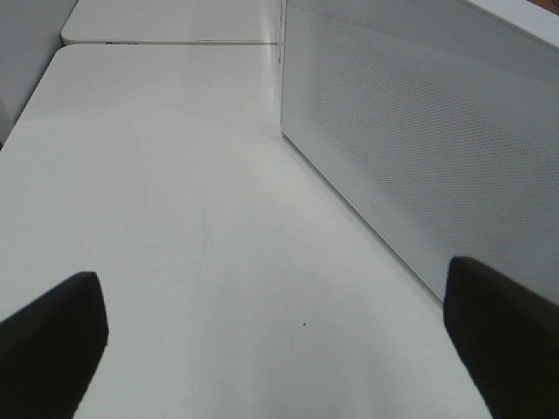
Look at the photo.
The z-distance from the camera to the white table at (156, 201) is 476 mm.
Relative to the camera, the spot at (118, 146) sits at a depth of 538 mm.
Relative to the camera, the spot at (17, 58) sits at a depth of 588 mm.
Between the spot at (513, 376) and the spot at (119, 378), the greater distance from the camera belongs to the spot at (119, 378).
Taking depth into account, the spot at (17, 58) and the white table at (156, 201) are 310 mm apart.
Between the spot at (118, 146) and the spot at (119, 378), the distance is 289 mm.
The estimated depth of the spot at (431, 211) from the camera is 361 mm.
